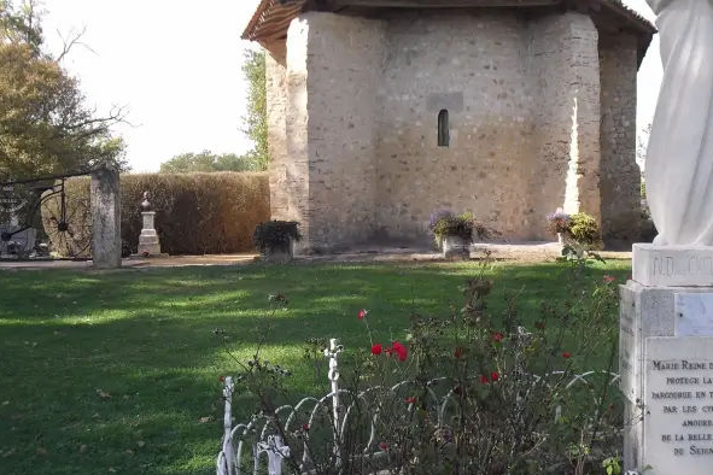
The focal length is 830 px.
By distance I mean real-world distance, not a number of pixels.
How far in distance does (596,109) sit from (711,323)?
14437 millimetres

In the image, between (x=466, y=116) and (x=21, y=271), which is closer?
(x=21, y=271)

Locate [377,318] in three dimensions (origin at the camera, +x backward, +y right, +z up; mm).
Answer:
(-9502, 238, -930)

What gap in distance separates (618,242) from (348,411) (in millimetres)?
17505

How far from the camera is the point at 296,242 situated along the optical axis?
17.7 meters

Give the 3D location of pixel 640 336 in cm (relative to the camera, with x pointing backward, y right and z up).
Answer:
(-345, 120, -42)

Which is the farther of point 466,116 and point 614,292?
point 466,116

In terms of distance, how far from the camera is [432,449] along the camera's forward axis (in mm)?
3303

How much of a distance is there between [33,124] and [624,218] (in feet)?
60.3

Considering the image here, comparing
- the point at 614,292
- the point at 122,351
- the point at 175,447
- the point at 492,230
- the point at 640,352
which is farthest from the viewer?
the point at 492,230

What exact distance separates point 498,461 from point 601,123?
18.5m

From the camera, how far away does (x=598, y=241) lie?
16598 mm

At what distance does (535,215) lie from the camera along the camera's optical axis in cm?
1822

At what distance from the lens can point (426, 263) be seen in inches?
585

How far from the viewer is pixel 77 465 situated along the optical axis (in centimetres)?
550

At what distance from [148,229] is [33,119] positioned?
8.00m

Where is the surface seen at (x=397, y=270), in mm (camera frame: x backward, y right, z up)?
(-13705, 681, -547)

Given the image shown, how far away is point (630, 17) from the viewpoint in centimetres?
1811

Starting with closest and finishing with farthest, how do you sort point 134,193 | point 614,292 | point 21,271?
point 614,292 < point 21,271 < point 134,193

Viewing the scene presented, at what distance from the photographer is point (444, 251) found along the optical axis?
51.0ft

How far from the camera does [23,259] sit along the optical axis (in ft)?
56.2

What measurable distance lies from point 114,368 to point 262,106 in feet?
117
